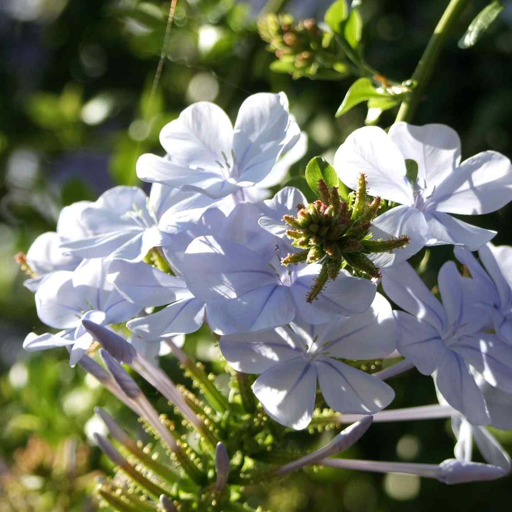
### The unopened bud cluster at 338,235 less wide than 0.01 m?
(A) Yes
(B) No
B

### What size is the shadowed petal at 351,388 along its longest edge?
0.014 m

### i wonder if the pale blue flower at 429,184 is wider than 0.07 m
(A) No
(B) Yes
A

